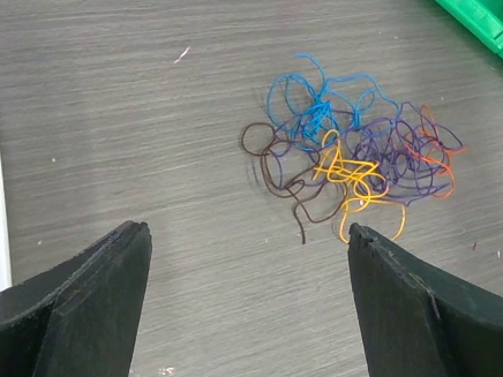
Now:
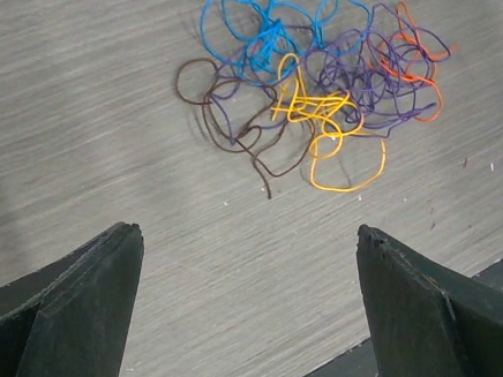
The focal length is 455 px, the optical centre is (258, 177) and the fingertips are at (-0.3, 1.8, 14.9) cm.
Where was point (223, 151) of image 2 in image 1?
[272, 195]
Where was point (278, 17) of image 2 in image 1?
[327, 100]
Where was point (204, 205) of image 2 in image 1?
[249, 239]
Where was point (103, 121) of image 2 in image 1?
[181, 156]
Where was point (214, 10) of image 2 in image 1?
[278, 90]
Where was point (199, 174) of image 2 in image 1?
[248, 212]
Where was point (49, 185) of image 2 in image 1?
[130, 197]
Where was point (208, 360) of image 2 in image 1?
out of view
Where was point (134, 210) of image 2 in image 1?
[192, 231]
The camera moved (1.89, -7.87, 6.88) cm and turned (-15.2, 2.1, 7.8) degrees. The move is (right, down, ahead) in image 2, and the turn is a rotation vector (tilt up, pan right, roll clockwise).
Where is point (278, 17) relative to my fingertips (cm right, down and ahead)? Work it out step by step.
In image 1: (327, 100)
Lens distortion: small
With the camera's turn undone = (327, 100) rotated by (15.2, -2.1, -7.8) degrees = (295, -41)
Parallax in y = -41 − 17 = -58 px
Pixels from centre = -41 − 177 = -218 px
Depth = (focal length × move down − pixels from centre × move ahead) ÷ parallax = (455 × (-7.87) − (-218) × 6.88) ÷ (-58) = (-3580.85 − (-1499.84)) ÷ (-58) = -2081.01 ÷ (-58) = 35.9 cm
Right of the camera = (x − centre x) × depth ÷ focal length = (278 − 258) × 35.9 ÷ 455 = 1.6 cm
Down from the camera = (y − centre y) × depth ÷ focal length = (17 − 177) × 35.9 ÷ 455 = -12.6 cm
Offset = (right, down, depth) − fingertips = (1.6, -12.6, 35.9) − (-0.3, 1.8, 14.9) = (1.9, -14.4, 21.0) cm
Between the fingers? no
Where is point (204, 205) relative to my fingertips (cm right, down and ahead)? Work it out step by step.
In image 1: (249, 239)
Lens distortion: small
With the camera's turn undone = (249, 239) rotated by (15.2, -2.1, -7.8) degrees = (233, 120)
Parallax in y = 120 − 205 = -85 px
Pixels from centre = 120 − 177 = -57 px
Depth = (focal length × move down − pixels from centre × move ahead) ÷ parallax = (455 × (-7.87) − (-57) × 6.88) ÷ (-85) = (-3580.85 − (-392.16)) ÷ (-85) = -3188.69 ÷ (-85) = 37.5 cm
Right of the camera = (x − centre x) × depth ÷ focal length = (204 − 258) × 37.5 ÷ 455 = -4.5 cm
Down from the camera = (y − centre y) × depth ÷ focal length = (205 − 177) × 37.5 ÷ 455 = 2.3 cm
Offset = (right, down, depth) − fingertips = (-4.5, 2.3, 37.5) − (-0.3, 1.8, 14.9) = (-4.2, 0.5, 22.6) cm
Between the fingers? no
